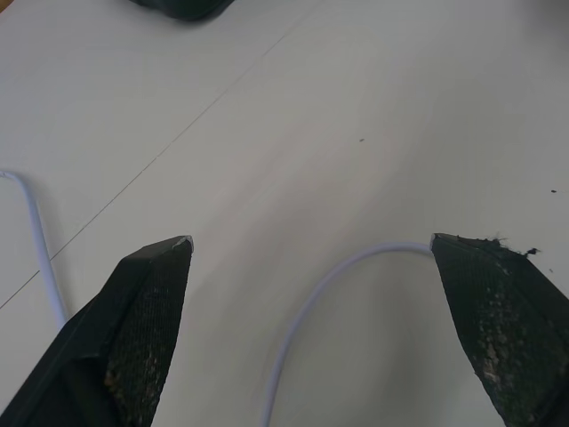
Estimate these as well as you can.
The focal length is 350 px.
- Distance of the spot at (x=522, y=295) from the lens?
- 64 millimetres
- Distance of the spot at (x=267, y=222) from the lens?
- 173 millimetres
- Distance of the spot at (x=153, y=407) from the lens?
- 71 millimetres
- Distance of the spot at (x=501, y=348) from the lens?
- 70 millimetres
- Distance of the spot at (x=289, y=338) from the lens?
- 132 millimetres
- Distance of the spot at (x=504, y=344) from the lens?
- 69 millimetres
